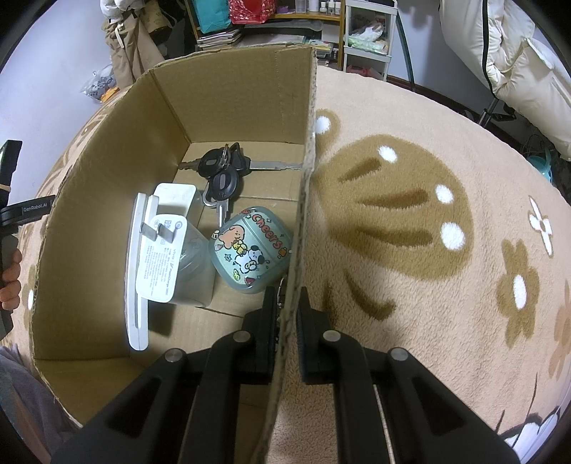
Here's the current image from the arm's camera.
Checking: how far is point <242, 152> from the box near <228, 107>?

5.0 cm

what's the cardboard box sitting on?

a beige blanket with brown flower shapes

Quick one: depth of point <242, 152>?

20.9 cm

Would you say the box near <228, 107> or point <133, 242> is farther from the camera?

The box near <228, 107>

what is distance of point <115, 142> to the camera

11.9 cm

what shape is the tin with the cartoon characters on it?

round, like a short cylinder

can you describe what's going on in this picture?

an open cardboard box sits on a patterned blanket, with a cartoon tin, a clear container with a white label, and something with black round handles inside. black gripper jaws reach in from the bottom edge, and part of a hand and another black device show at the left. there are shelves and some clutter in the background.

